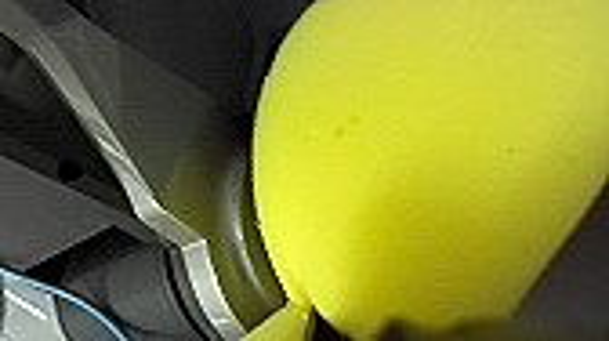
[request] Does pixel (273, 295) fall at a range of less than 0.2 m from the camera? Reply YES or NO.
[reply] YES.
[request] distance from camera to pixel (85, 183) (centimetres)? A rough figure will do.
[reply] 12 cm.
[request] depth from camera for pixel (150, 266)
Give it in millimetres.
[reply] 149 mm.
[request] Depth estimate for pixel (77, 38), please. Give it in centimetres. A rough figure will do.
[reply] 14 cm.
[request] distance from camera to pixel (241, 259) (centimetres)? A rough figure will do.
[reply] 14 cm.
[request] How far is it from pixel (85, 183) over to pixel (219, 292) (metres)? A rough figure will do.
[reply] 0.07 m.
